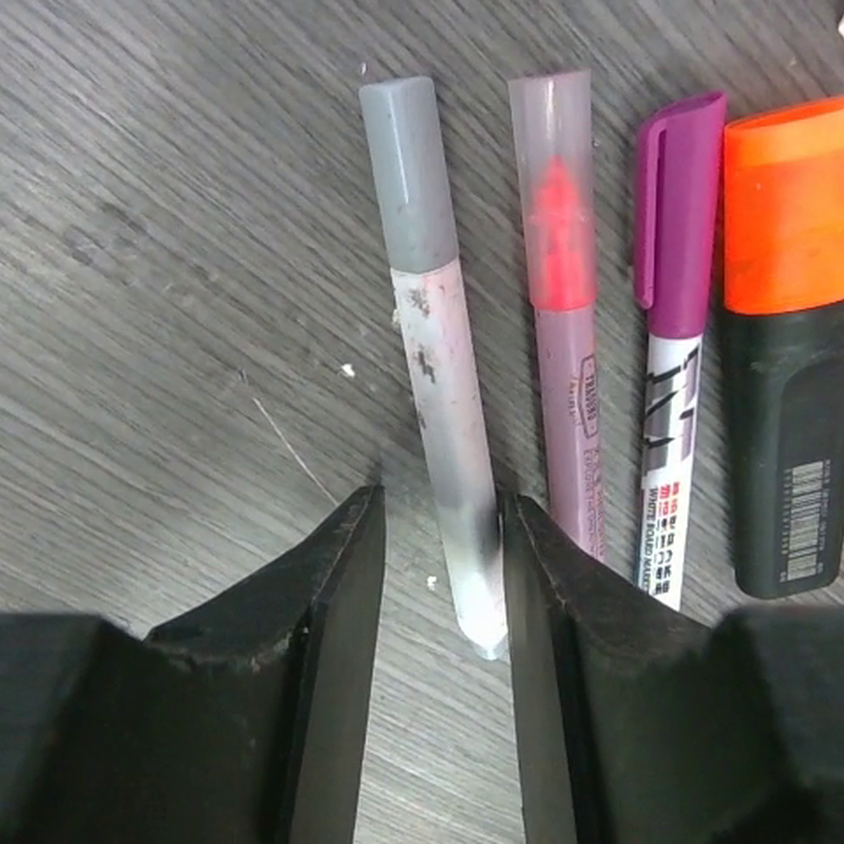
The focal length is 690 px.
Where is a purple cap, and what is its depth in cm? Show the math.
Position in the image: (683, 136)
Edge pixels: (663, 336), (684, 101)
Apparent span = sqrt((684 - 663)^2 + (336 - 101)^2) = 236 px
True span ≈ 4.0 cm
Depth = focal length * true span / apparent span = 690 * 4.0 / 236 = 11.7 cm
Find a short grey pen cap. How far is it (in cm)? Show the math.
Position in the image: (401, 113)
Edge pixels: (394, 80), (424, 271)
Apparent span = sqrt((424 - 394)^2 + (271 - 80)^2) = 193 px
True span ≈ 3.0 cm
Depth = focal length * true span / apparent span = 690 * 3.0 / 193 = 10.7 cm
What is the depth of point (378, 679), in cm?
17.4
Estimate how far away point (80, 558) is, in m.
0.151
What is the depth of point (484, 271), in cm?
13.1
